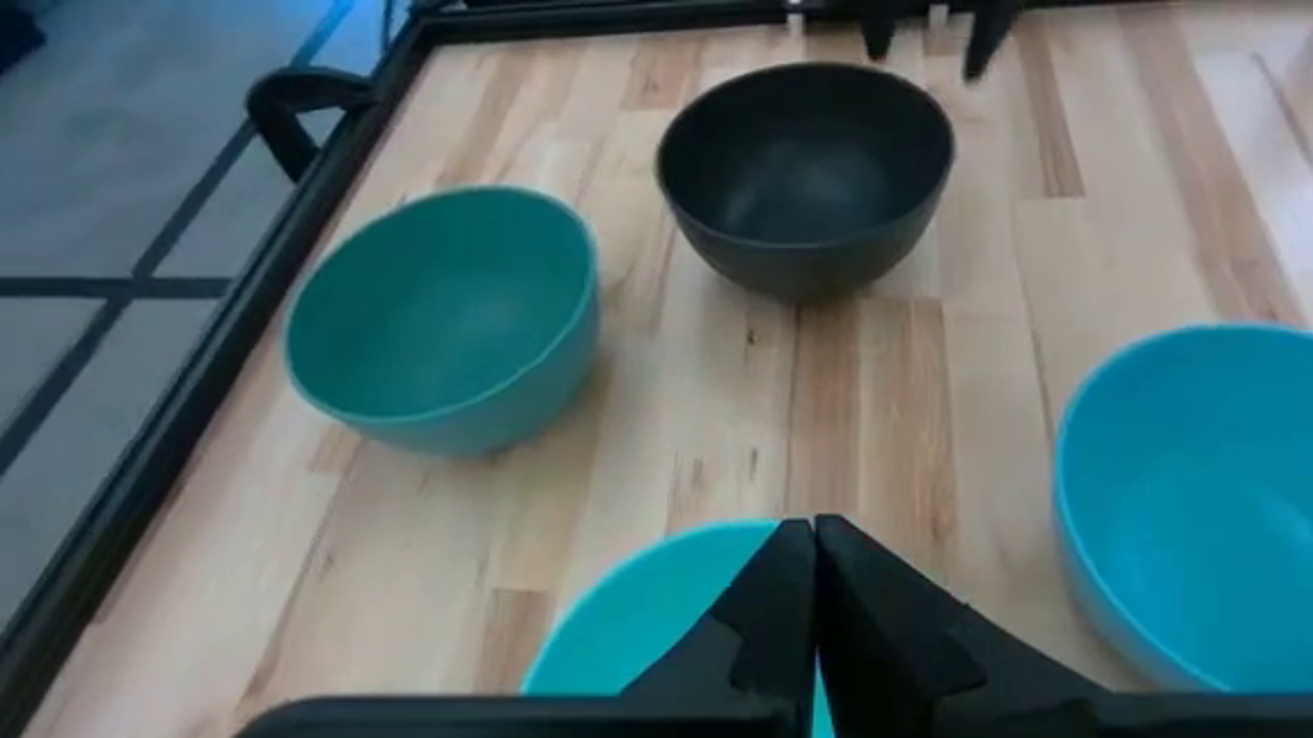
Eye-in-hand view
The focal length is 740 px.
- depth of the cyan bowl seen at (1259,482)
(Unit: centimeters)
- I'd say 30.2 cm.
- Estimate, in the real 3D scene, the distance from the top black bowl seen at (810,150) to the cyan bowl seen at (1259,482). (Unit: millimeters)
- Looks like 282 mm.
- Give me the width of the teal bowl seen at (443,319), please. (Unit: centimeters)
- It's about 14.7 cm across.
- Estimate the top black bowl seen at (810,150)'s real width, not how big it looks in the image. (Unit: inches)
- Probably around 5.6 in.
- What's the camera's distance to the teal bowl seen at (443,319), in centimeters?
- 40.7 cm, roughly.
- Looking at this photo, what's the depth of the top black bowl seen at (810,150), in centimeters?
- I'd estimate 43.1 cm.
